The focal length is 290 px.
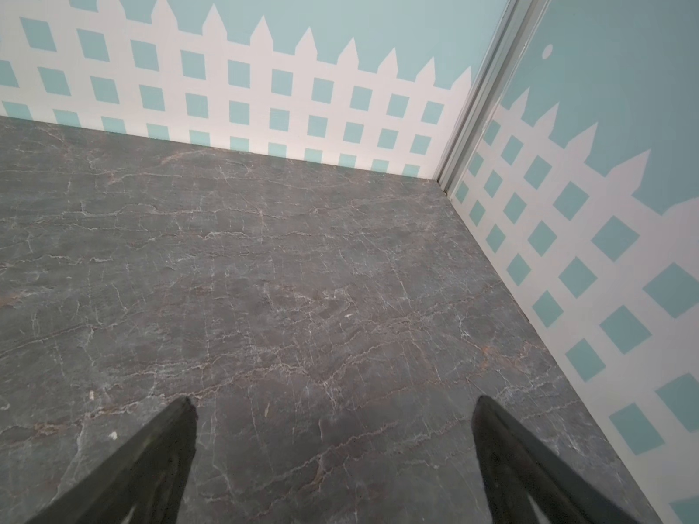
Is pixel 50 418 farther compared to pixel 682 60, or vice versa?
pixel 682 60

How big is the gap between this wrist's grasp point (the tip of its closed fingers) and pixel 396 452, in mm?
129

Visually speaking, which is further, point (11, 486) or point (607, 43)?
point (607, 43)

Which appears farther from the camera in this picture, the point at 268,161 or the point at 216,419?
the point at 268,161

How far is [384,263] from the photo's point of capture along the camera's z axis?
12.83 inches

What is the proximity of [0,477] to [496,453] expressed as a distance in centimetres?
23.0

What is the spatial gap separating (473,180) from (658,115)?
9.48 inches

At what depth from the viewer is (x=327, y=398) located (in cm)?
21.1

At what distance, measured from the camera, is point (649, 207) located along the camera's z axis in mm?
266

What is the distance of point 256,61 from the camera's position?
1.285 feet

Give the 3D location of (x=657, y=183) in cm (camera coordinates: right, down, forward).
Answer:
(26.0, -6.3, 26.1)

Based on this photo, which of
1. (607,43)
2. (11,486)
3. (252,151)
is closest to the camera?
(11,486)

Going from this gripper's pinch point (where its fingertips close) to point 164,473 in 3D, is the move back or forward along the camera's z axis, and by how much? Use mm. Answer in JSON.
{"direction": "back", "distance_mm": 20}

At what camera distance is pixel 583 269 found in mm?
318

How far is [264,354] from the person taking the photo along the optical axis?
0.22 m

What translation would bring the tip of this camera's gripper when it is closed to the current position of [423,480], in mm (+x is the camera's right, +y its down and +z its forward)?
(52, 81, 96)

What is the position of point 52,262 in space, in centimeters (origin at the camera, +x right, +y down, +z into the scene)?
(-24.5, 0.0, 22.8)

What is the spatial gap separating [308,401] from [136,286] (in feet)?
0.54

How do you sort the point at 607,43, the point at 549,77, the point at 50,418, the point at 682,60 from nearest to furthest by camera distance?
the point at 50,418 < the point at 682,60 < the point at 607,43 < the point at 549,77

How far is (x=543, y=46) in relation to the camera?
14.78 inches

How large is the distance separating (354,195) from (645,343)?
1.062 ft

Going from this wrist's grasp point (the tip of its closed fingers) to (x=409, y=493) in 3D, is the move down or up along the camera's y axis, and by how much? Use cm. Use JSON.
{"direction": "down", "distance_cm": 8.4}

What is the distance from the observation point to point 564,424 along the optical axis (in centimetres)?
24.4

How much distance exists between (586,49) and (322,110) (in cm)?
32.3

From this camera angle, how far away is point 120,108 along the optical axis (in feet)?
1.32

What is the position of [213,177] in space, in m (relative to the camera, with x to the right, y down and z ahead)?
(-0.174, -0.102, 0.363)

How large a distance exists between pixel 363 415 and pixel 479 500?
0.270 ft
